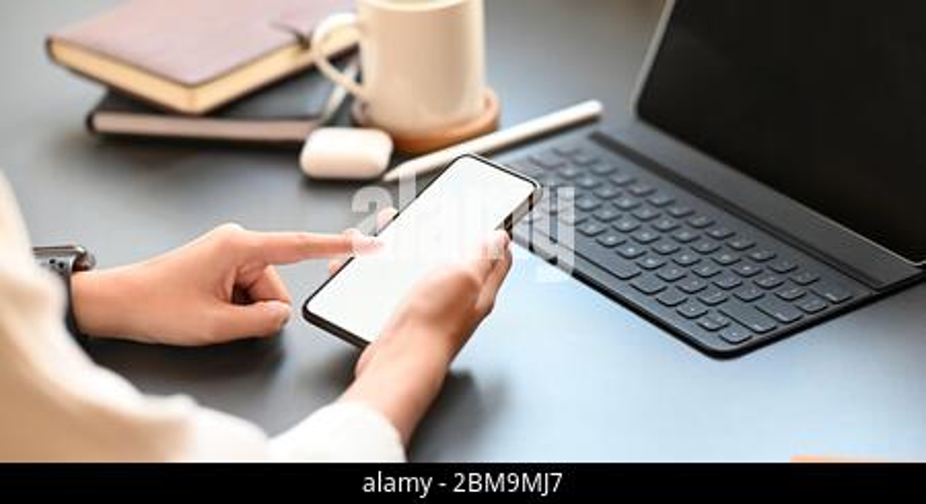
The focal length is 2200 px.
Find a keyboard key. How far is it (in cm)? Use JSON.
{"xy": [608, 262], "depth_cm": 135.6}
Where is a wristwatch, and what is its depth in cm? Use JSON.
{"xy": [66, 270], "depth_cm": 133.5}
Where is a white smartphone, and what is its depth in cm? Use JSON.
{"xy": [420, 245], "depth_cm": 131.6}
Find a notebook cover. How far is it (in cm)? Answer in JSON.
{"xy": [243, 112], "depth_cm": 151.4}
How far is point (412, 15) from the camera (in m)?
1.455
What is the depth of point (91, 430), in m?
1.085
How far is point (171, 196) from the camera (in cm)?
146.6
